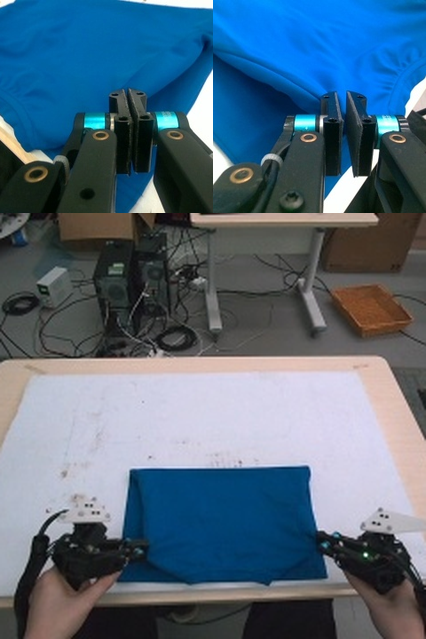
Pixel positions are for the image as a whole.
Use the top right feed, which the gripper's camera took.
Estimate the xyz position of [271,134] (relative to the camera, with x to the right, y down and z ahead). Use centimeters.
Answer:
(-3.6, 2.1, 14.4)

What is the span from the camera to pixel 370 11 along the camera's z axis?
0.826ft

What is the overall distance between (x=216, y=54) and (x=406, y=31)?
0.715 feet

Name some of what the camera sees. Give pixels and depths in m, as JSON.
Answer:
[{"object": "folded bright blue fabric garment", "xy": [283, 49], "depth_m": 0.177}]

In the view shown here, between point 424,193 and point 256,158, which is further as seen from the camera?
point 256,158

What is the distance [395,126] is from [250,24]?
153 millimetres

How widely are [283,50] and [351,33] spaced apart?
0.288 ft

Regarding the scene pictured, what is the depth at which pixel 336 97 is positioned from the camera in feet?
0.367

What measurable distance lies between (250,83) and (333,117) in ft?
0.336

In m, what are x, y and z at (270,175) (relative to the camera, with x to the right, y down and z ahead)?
(-0.016, 0.022, 0.061)

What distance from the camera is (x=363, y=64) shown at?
0.200 meters

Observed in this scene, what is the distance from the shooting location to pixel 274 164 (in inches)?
2.57

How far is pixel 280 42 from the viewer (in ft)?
0.589

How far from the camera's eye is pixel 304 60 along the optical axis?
179mm

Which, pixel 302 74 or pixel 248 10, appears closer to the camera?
pixel 302 74

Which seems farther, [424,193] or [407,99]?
[407,99]

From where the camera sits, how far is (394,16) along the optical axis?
9.75 inches

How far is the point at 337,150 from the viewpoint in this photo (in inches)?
3.26
